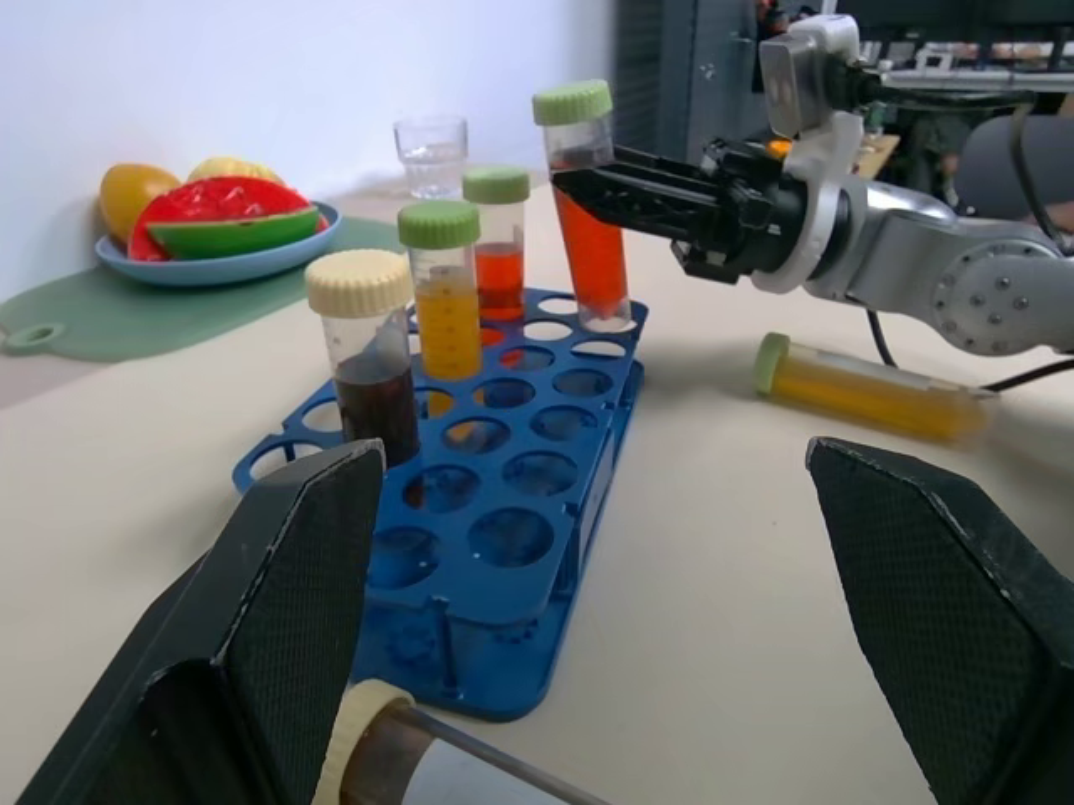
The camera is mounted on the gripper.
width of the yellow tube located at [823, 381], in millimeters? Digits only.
31

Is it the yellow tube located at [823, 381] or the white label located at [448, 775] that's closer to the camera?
white label

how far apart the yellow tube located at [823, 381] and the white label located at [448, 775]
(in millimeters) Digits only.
280

